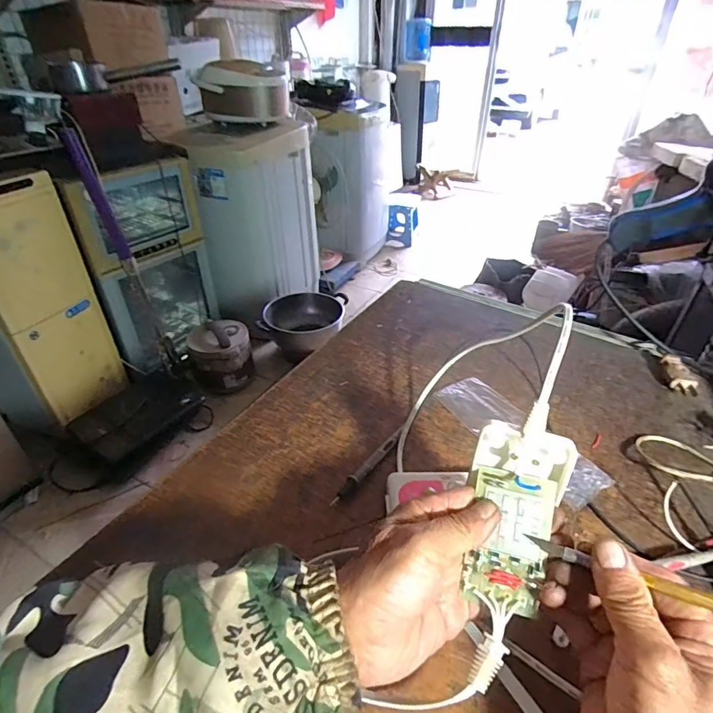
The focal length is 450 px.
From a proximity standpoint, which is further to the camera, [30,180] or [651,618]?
[30,180]

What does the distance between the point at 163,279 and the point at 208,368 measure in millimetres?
471

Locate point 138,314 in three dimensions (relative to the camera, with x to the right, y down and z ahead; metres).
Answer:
(-0.716, -0.136, 1.468)

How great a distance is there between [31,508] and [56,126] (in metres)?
1.021

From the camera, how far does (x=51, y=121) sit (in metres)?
1.080

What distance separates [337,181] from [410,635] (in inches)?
86.19

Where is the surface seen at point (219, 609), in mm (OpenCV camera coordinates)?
(-71, 131, 232)

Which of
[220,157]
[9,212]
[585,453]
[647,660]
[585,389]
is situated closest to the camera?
[647,660]

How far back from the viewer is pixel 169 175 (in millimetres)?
1402

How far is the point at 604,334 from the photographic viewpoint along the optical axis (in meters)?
0.639

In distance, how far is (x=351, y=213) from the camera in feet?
7.628

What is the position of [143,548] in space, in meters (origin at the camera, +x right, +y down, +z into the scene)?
(-0.168, 0.151, 0.351)

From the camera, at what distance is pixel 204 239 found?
160.5 cm

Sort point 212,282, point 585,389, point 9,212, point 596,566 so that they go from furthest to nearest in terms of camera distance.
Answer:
point 212,282 > point 9,212 > point 585,389 > point 596,566

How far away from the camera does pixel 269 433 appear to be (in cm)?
45.2

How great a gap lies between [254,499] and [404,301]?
37.9 cm

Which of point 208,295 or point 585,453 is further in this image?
point 208,295

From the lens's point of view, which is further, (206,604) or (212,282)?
(212,282)

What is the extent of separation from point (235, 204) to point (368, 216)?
1010mm

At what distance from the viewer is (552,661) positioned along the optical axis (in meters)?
0.306

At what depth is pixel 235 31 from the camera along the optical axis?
217.4cm

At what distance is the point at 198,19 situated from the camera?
6.470 feet

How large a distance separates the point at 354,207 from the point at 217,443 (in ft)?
6.781
